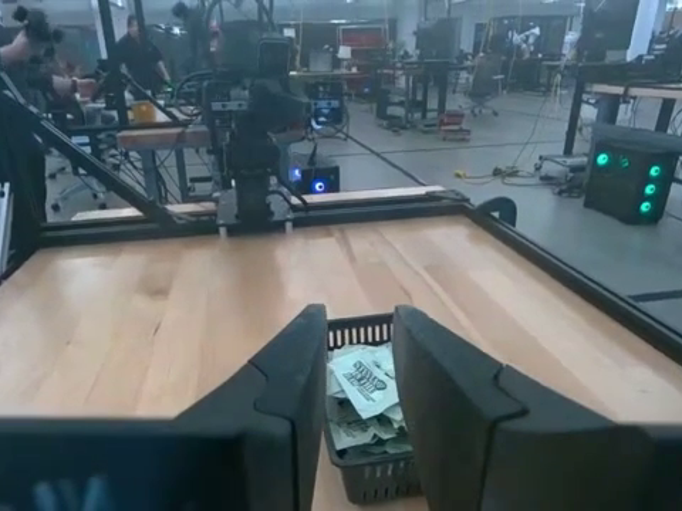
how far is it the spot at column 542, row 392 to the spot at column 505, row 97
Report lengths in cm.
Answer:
About 505.4 cm.
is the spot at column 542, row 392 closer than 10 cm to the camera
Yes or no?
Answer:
Yes.
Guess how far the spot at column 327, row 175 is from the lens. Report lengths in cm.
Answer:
About 319.9 cm.
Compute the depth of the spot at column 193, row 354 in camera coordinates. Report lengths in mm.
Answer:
About 444 mm.
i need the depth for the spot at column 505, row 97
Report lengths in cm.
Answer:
About 459.9 cm.
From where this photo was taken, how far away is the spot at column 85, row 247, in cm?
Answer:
About 70.0 cm.
